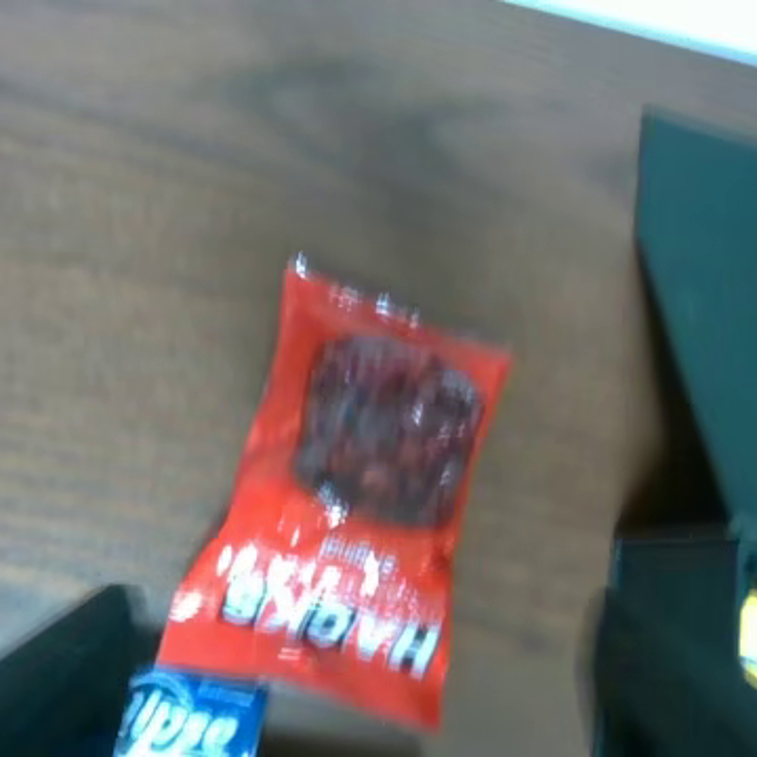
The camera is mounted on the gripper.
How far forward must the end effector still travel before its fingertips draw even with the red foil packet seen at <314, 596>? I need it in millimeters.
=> roughly 132 millimeters
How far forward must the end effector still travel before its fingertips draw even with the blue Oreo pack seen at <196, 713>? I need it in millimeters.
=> roughly 100 millimeters
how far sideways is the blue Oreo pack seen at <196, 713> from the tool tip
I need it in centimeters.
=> left 6.0 centimeters
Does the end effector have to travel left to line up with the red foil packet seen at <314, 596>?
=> yep
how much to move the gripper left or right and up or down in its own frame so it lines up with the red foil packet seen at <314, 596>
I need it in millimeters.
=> left 17 millimeters, down 122 millimeters
